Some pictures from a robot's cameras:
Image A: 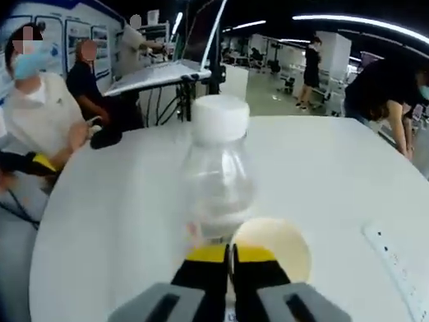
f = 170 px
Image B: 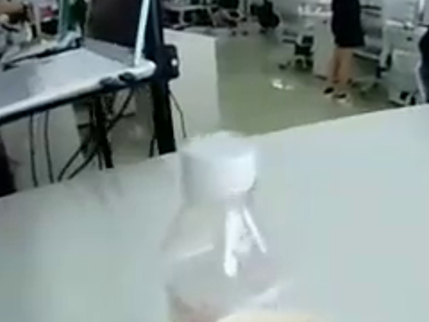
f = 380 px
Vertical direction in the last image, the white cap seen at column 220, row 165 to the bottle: down.
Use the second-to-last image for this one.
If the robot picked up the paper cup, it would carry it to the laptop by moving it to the left in the frame.
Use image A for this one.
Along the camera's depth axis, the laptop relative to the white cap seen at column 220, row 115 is farther.
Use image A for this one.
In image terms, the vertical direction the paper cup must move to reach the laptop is up.
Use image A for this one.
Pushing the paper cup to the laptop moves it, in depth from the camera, farther
